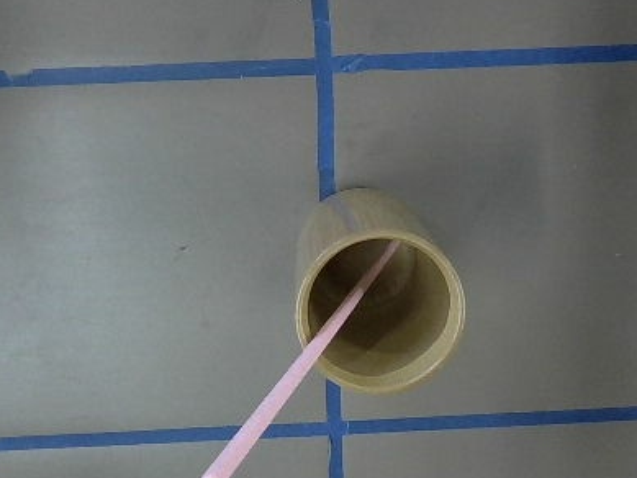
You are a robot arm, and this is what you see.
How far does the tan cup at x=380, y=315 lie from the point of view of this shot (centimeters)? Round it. It's 46 centimeters away.
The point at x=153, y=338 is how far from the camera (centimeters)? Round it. Roughly 50 centimeters.
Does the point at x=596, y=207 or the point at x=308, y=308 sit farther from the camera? The more distant is the point at x=596, y=207.
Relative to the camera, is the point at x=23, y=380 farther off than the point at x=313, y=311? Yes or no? Yes
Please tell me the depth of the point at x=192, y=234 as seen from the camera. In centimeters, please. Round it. That's 48 centimeters.
